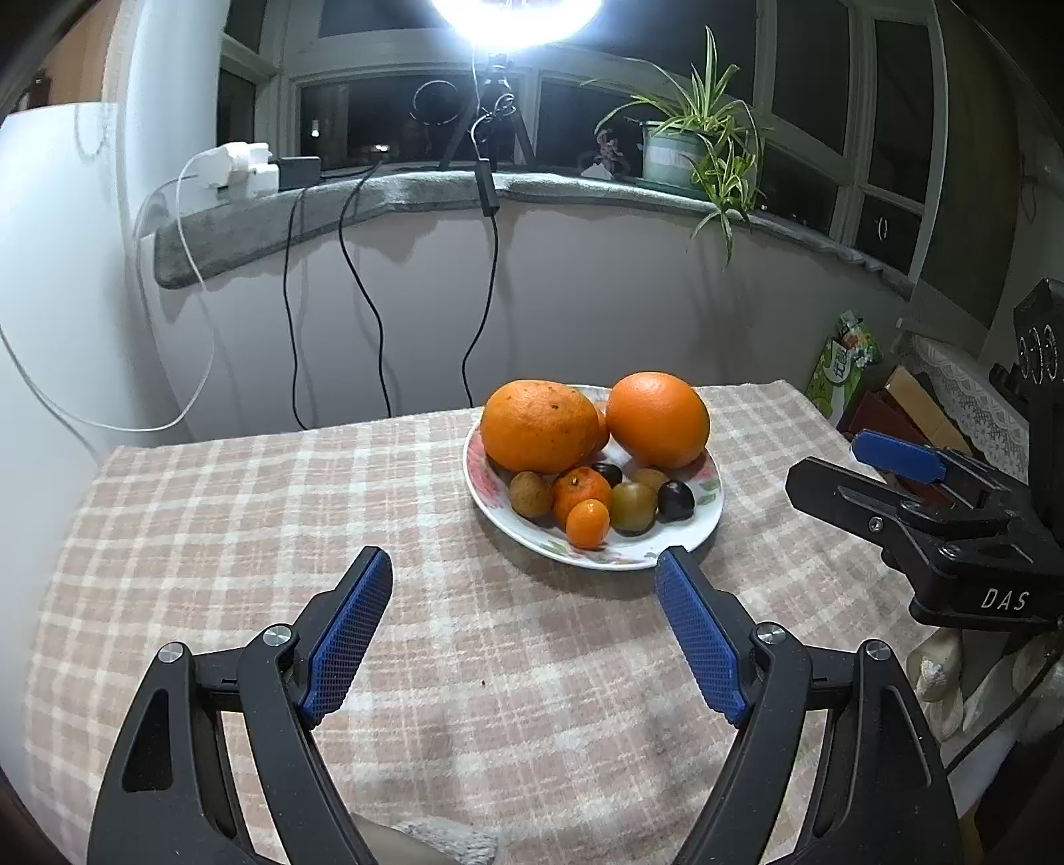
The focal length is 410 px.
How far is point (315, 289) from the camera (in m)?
0.406
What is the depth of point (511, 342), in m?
0.526
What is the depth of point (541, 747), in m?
0.150
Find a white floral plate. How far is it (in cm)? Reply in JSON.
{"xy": [489, 482], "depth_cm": 25.5}
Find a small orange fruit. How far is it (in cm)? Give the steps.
Position in the image: (589, 518)
Edge pixels: (587, 500), (587, 549)
Span in the image = 549 - 500 = 49 px
Physical span ≈ 2.7 cm
Distance = focal length × physical span / span in the image = 410 × 2.7 / 49 = 22.6 cm
